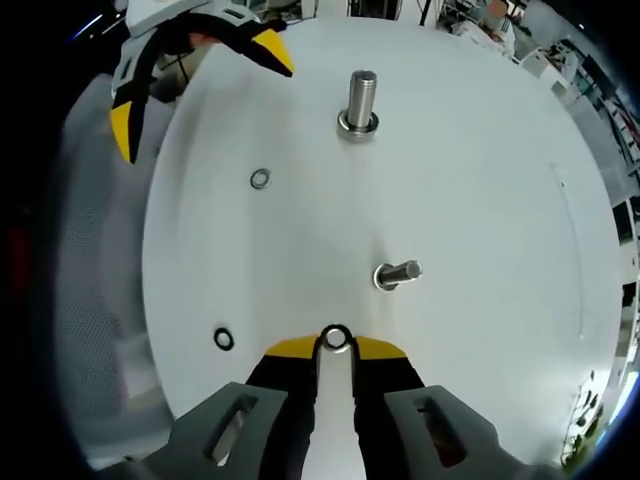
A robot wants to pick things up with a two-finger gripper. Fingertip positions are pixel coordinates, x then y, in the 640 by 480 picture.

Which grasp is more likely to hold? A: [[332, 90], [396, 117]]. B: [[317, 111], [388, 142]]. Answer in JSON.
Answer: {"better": "A", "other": "misses"}

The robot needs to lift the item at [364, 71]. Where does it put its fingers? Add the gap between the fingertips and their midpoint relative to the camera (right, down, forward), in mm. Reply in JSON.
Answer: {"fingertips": [[335, 104], [383, 109]], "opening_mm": 38, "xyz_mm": [26, -109, 139]}

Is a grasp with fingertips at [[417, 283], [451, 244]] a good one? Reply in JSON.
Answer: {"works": false, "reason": "finger_hits_object"}

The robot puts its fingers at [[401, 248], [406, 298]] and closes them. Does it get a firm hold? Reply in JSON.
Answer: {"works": true}

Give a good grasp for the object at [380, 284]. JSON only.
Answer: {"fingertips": [[379, 249], [411, 298]]}

